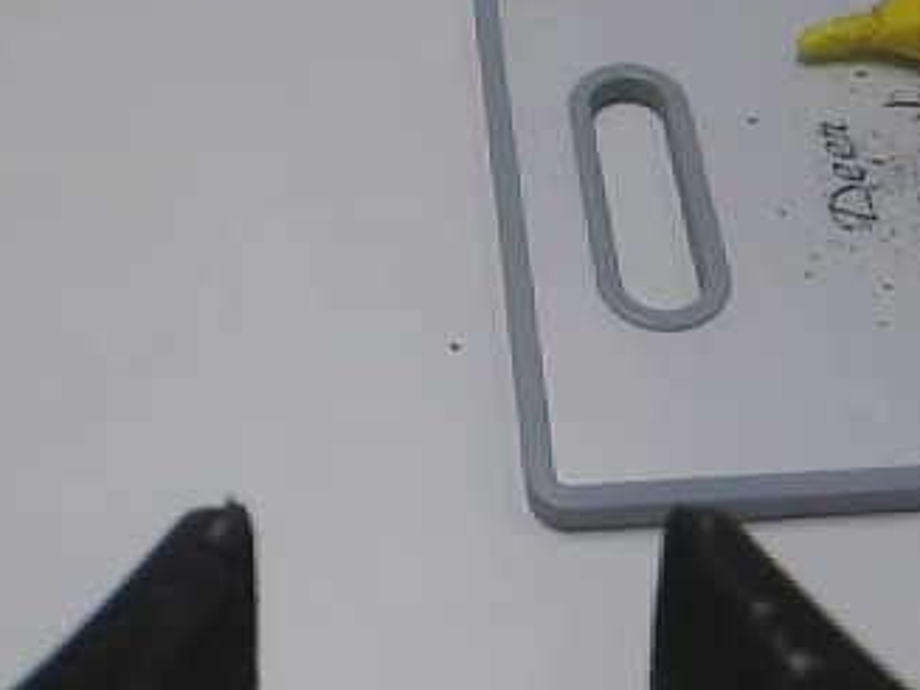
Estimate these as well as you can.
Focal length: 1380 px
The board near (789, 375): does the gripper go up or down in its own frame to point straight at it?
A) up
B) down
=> B)
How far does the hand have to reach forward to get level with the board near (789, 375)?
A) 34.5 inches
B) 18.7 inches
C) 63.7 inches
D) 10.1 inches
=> D)
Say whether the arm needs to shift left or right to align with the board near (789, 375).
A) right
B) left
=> A)
